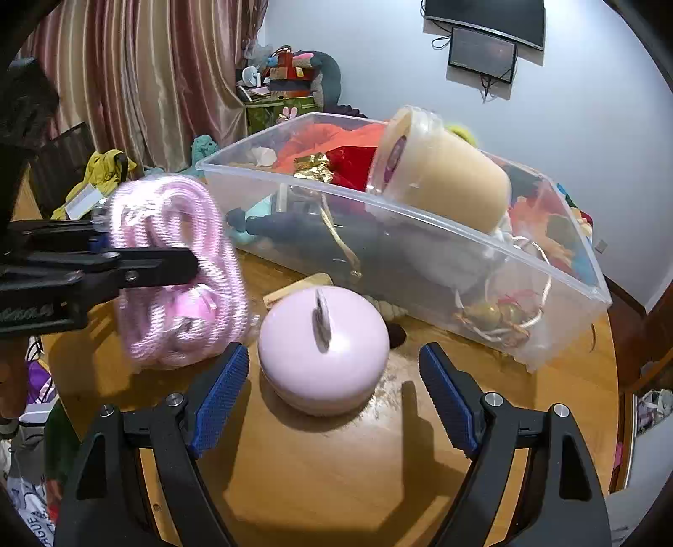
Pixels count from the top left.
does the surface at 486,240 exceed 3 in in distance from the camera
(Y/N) Y
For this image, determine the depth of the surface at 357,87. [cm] Approx. 144.9 cm
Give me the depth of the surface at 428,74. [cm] Approx. 116.3 cm
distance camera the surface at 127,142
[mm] Approx. 1044 mm
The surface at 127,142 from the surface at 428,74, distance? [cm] Approx. 189.8 cm
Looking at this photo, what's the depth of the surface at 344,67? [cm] Approx. 137.9 cm
